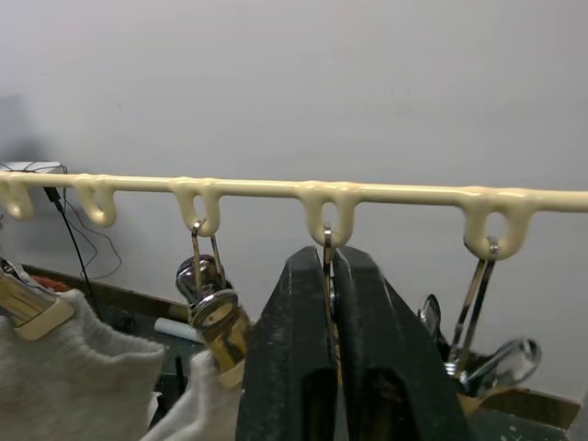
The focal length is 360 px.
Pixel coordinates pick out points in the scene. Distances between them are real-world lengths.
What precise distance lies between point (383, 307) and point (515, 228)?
2.58 inches

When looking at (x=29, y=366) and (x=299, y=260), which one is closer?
(x=299, y=260)

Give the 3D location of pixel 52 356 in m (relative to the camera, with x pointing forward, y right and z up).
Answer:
(0.152, -0.104, -0.059)

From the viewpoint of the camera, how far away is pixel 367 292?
0.245ft

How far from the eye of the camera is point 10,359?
151 millimetres

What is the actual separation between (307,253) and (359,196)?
35mm

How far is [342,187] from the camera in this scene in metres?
0.116

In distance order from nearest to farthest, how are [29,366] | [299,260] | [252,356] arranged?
[252,356]
[299,260]
[29,366]

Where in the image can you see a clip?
(328, 246)

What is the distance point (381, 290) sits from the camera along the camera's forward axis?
0.248 ft

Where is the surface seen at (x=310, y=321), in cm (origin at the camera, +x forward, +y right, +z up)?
(6.7, 0.3, -1.9)

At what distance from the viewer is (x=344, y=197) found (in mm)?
115

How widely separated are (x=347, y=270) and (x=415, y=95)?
28.67 inches

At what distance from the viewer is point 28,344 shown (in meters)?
0.154

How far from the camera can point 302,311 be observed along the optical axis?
0.070m

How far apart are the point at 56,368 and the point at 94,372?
0.016m

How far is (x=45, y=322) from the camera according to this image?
155 mm
